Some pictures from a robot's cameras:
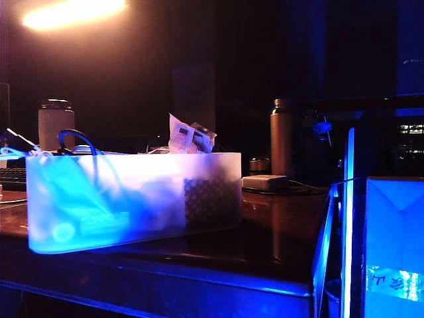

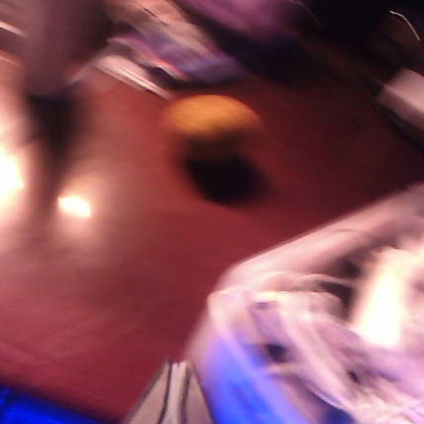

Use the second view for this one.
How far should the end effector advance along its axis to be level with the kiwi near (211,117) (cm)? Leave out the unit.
29.0
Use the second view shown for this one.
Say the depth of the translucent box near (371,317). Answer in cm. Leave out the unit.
27.0
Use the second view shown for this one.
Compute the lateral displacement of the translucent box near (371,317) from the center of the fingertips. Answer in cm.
right: 9.8
